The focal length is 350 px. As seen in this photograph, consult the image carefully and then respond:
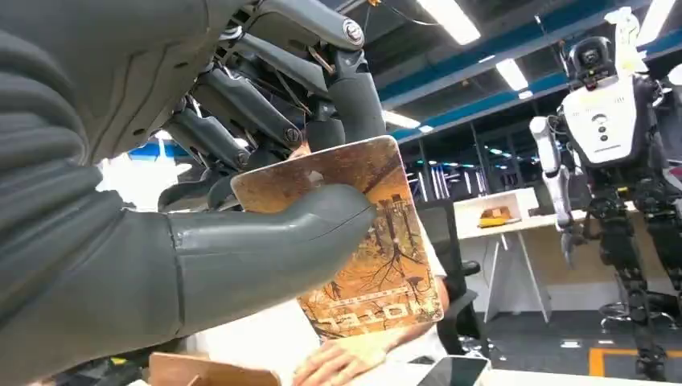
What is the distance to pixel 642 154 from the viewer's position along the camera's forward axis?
52.27 inches

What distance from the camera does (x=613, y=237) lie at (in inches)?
54.80

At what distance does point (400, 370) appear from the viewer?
0.514m

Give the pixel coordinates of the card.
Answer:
(390, 256)

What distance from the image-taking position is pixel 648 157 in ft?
4.335

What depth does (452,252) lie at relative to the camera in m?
1.114

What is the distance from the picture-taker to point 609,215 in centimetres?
137.9

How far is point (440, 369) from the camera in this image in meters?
0.466

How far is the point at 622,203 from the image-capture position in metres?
1.356
